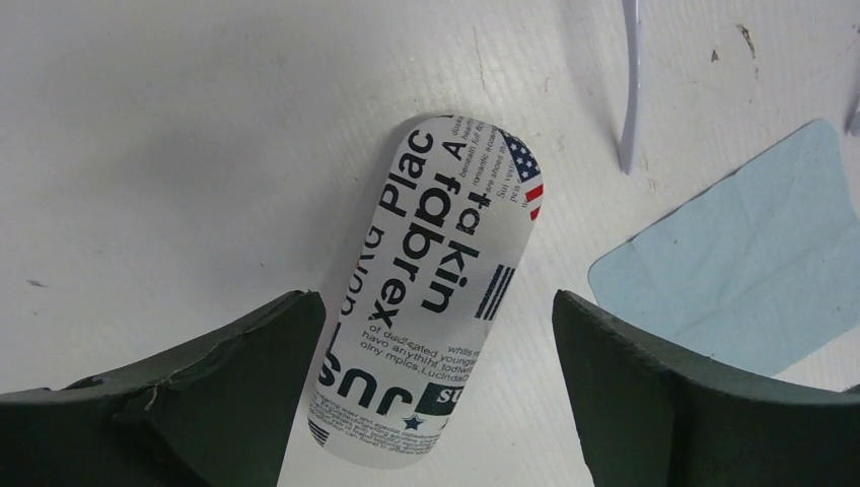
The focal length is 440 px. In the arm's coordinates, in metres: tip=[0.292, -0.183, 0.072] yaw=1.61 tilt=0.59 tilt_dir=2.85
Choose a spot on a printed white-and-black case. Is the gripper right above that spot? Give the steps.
Printed white-and-black case: pixel (446, 254)
Where the gripper would land: (425, 288)
Error right in the picture ≈ 0.008 m
Error up in the picture ≈ 0.013 m
Picture right, in the arm's axes = (cos(yaw), sin(yaw)) = (cos(1.61), sin(1.61)) = (-0.039, 0.999)
Picture up, in the arm's axes = (-sin(yaw), cos(yaw)) = (-0.999, -0.039)
Move = error right · picture right + error up · picture up = 0.008 · (-0.039, 0.999) + 0.013 · (-0.999, -0.039) = (-0.013, 0.007) m
Target = tip + move = (0.292, -0.183) + (-0.013, 0.007) = (0.279, -0.176) m
Length of the move = √((-0.013)² + 0.007²) = 0.015 m
Lined up (within 0.02 m)? 0.015 < 0.02, so yes
